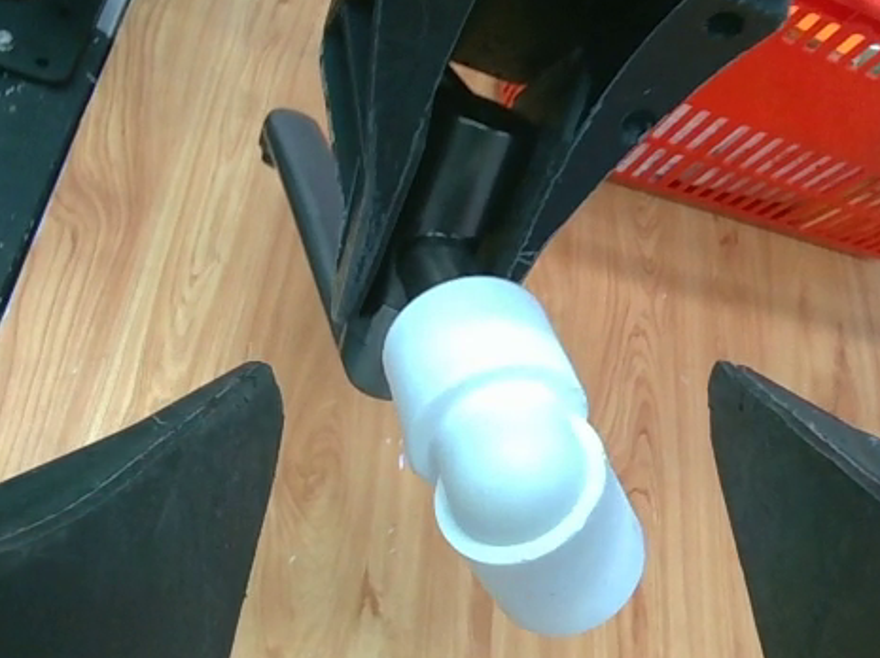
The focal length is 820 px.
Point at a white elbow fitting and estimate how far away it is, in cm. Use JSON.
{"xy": [536, 515], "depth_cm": 13.7}
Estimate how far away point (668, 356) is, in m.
0.572
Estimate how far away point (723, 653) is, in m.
0.490
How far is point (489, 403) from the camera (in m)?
0.146
